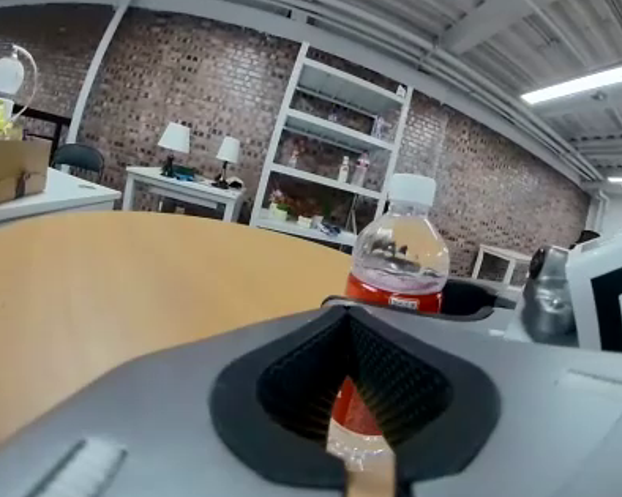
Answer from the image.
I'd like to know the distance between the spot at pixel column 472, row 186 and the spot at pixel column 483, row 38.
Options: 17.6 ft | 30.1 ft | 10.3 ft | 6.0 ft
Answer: 6.0 ft
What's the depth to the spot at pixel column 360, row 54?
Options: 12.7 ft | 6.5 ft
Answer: 6.5 ft
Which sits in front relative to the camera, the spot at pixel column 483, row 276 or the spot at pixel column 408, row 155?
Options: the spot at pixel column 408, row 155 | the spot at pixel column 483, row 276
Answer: the spot at pixel column 408, row 155
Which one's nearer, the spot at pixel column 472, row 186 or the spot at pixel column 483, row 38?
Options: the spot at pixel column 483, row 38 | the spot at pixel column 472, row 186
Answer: the spot at pixel column 483, row 38
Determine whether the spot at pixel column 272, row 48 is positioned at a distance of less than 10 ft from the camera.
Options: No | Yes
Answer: Yes
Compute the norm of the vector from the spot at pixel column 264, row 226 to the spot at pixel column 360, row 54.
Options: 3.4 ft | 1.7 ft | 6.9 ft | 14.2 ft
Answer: 6.9 ft
